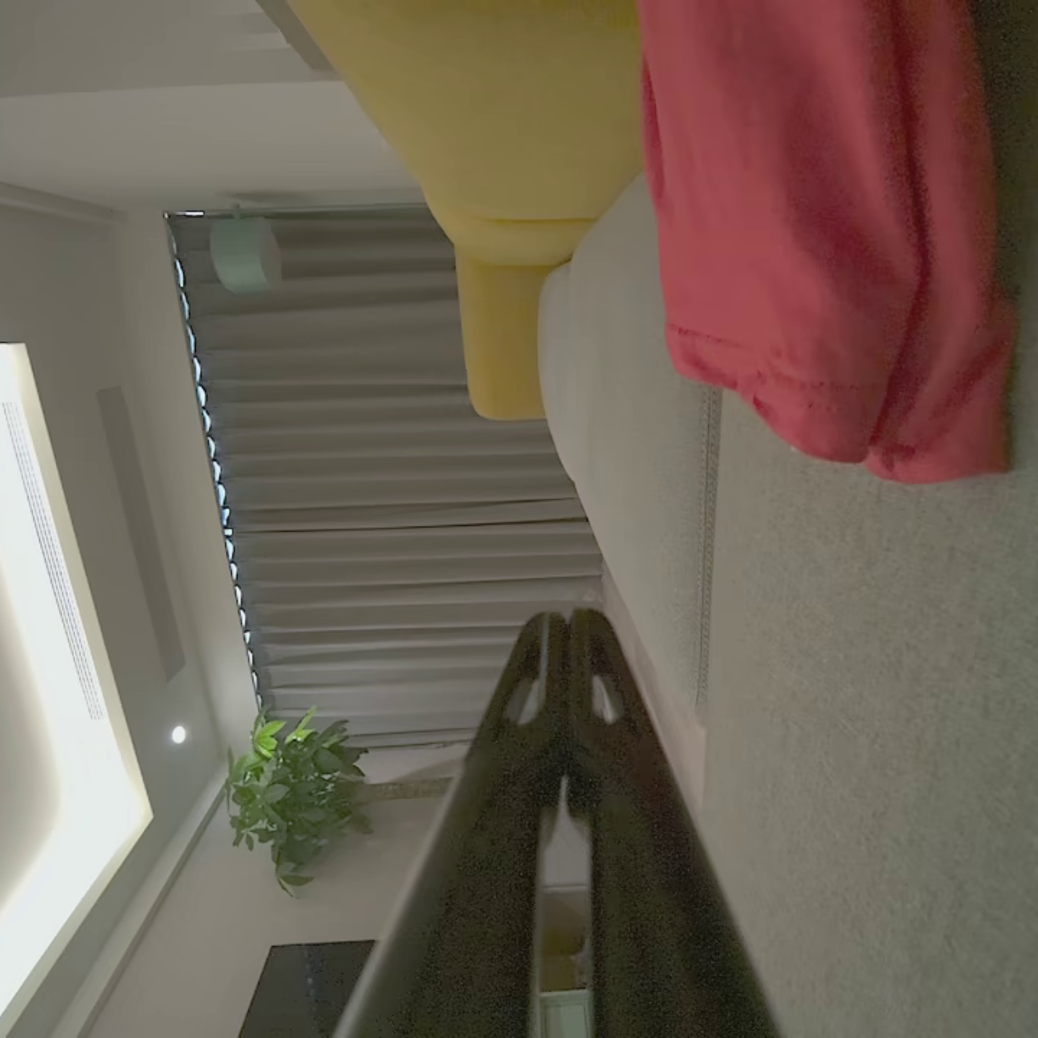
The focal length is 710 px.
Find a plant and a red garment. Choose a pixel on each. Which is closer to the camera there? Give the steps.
Plant: pixel (293, 780), depth ≈ 340.9 cm
Red garment: pixel (812, 95), depth ≈ 14.9 cm
Comparison: 14.9 < 340.9
Closer: red garment
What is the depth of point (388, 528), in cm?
388.3
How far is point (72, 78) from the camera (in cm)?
150.1
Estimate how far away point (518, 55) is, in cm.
52.8
